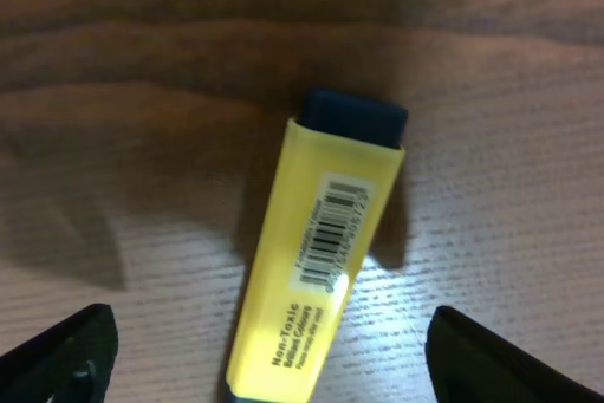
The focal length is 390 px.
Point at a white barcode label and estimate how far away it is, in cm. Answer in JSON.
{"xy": [343, 197], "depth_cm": 8.1}
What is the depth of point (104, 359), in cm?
9.4
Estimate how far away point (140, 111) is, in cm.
8.8
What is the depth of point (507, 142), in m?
0.093
